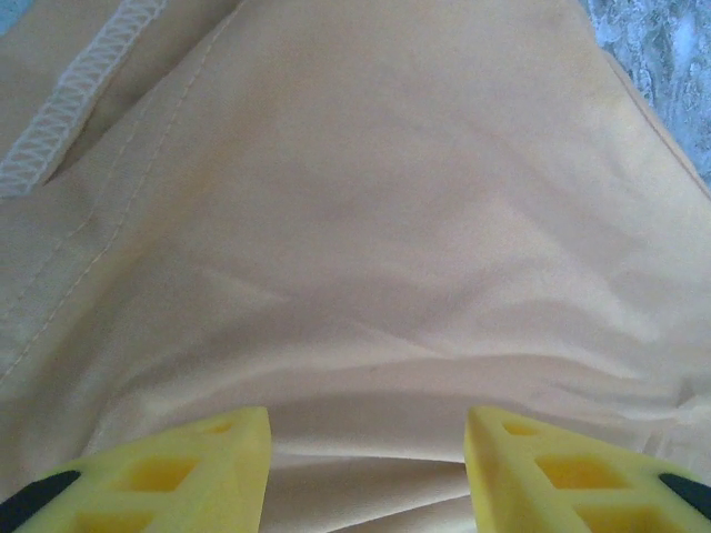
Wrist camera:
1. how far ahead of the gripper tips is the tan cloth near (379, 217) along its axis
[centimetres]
About 5.2 cm, forward only.
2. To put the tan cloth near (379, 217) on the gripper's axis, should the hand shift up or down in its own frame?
It's up in the gripper's frame.
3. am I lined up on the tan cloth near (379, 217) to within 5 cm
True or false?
True
